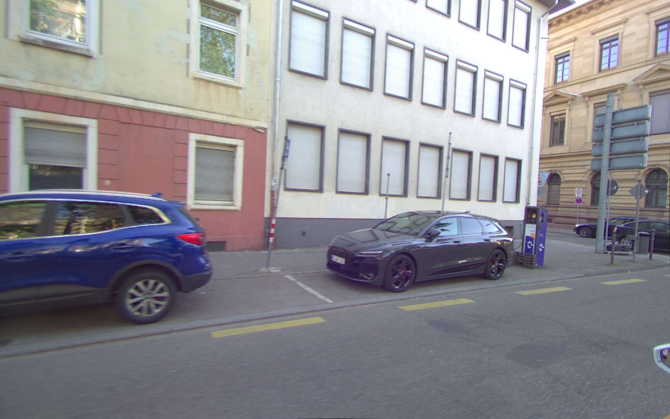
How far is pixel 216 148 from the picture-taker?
946cm

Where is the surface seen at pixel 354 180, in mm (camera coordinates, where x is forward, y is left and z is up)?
(11927, -592, 1045)

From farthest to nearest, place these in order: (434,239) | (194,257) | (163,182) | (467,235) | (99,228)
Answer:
(163,182)
(467,235)
(434,239)
(194,257)
(99,228)

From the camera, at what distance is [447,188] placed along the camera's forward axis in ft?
46.5

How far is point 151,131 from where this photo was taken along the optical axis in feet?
27.5

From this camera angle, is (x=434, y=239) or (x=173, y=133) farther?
(x=173, y=133)

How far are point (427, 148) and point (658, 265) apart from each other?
325 inches

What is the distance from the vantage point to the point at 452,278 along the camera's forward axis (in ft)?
25.4

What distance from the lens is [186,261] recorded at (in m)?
4.69

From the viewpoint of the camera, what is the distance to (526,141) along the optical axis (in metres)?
16.9

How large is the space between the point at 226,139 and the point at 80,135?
127 inches

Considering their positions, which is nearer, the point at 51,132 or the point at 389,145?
the point at 51,132

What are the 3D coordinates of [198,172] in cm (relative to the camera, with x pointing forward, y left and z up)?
(924, 374, 102)

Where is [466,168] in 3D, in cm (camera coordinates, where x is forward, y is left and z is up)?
(1485, -557, 181)

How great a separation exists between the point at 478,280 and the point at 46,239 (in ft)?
24.7

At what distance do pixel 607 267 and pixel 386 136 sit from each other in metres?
7.78

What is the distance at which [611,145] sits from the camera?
1315 centimetres

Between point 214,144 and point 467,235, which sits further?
point 214,144

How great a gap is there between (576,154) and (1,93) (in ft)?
105

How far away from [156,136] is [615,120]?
1579 cm

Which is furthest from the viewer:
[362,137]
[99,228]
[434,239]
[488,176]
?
[488,176]

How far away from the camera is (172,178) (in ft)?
28.6

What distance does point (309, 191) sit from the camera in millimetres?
10854
